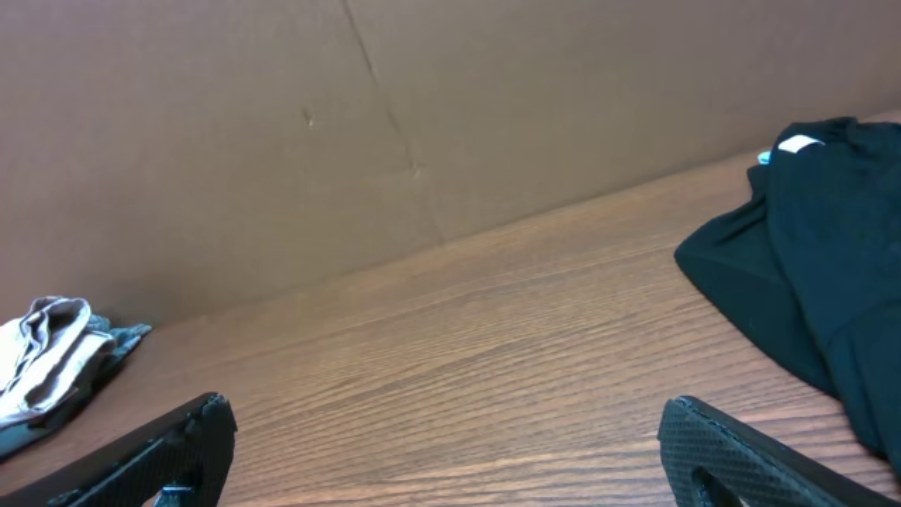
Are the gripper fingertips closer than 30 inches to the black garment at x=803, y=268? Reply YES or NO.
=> YES.
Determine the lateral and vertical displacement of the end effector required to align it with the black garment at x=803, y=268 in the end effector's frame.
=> Right by 9.9 inches, then down by 2.9 inches.
